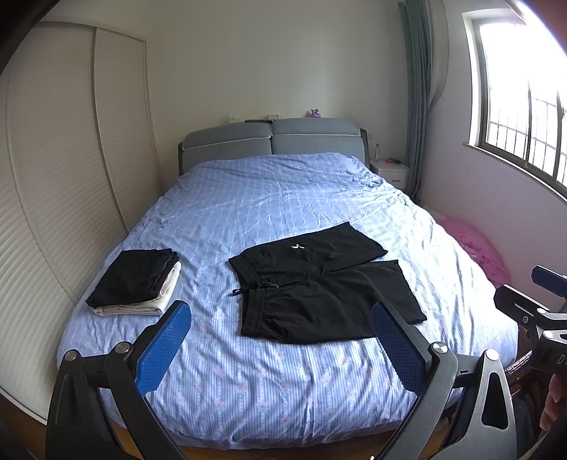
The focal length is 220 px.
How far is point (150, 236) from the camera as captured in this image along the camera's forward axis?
951mm

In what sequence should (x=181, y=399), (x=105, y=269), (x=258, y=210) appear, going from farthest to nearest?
(x=258, y=210)
(x=105, y=269)
(x=181, y=399)

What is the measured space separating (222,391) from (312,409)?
210 mm

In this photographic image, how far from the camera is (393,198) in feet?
3.818

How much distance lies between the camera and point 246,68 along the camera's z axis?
1.708 metres

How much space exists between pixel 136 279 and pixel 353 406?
72.1 centimetres

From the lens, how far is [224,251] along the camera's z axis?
2.676 ft

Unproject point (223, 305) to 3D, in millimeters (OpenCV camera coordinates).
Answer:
(-168, 190, 607)

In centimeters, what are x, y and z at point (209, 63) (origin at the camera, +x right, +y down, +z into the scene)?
(-74.8, -186.1, 163.4)

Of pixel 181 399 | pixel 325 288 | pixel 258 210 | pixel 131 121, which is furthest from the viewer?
pixel 131 121

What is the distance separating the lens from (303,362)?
46.1 cm

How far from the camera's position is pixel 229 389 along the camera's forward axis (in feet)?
1.343

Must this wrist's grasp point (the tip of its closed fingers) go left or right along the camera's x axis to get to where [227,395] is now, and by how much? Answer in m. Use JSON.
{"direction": "left", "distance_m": 0.122}

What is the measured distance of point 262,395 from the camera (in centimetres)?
40.2

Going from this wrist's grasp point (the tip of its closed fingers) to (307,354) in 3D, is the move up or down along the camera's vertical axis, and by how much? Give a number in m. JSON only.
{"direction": "down", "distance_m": 0.241}

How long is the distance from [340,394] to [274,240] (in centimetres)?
60.2

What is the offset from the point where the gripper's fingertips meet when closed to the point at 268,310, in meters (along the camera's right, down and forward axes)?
(-0.033, 0.158, 0.446)

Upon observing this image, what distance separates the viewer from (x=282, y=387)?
0.416 meters

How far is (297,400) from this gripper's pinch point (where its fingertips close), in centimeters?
42.1

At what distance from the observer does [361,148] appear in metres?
1.911

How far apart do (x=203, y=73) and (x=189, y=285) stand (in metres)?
2.229

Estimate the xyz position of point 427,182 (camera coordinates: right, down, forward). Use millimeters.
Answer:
(1555, -619, 1876)

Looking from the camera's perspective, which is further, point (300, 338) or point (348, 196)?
point (348, 196)

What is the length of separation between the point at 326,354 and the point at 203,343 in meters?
0.318

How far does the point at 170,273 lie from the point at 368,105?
2443 millimetres

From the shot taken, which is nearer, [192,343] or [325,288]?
[192,343]

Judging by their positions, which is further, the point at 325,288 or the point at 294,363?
the point at 325,288
